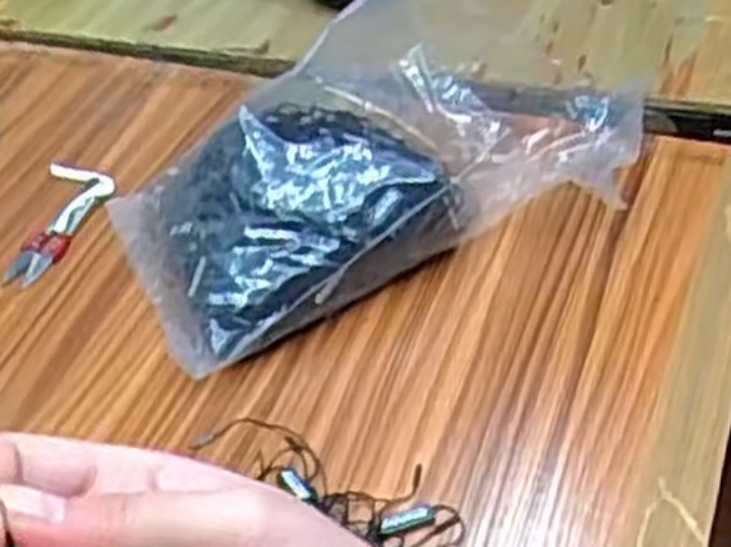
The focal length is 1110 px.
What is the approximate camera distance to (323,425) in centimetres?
56.5

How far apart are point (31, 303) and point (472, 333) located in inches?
10.25

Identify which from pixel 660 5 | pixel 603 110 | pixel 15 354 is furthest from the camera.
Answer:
pixel 660 5

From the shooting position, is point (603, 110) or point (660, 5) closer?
point (603, 110)

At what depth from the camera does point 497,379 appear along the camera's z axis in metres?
0.589

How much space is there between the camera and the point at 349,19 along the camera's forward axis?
63.8 cm

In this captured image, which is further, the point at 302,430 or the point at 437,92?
the point at 437,92

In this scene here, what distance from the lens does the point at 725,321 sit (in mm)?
607

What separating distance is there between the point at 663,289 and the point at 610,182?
0.075 meters

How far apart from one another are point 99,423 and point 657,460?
0.282 meters

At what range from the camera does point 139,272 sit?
0.666 metres

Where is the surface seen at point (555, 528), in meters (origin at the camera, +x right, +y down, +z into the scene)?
(0.087, 0.117, 0.509)

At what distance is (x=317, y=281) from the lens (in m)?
0.599

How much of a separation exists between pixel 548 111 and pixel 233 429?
0.999ft

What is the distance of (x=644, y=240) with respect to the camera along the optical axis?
0.667 metres

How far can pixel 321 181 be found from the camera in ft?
2.007

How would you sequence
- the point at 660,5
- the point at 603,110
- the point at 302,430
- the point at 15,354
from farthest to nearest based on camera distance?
the point at 660,5
the point at 603,110
the point at 15,354
the point at 302,430

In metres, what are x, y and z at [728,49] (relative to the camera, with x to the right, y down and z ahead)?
(0.256, -0.158, 0.800)

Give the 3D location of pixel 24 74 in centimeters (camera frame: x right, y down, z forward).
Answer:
(-25.8, -15.1, 84.5)

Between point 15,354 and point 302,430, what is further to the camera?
point 15,354

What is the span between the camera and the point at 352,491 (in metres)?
0.529

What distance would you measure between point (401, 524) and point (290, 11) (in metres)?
0.499

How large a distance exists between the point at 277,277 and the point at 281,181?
0.055m
